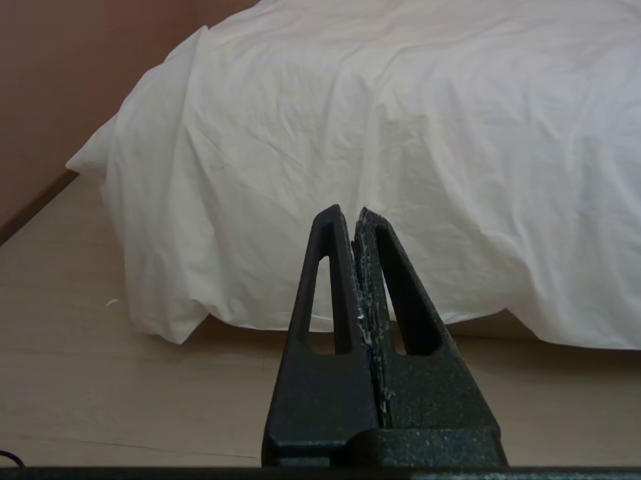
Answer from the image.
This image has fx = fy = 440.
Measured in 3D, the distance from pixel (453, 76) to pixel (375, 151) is 0.16 m.
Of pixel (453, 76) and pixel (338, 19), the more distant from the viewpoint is pixel (338, 19).
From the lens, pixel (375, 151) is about 0.66 m away.
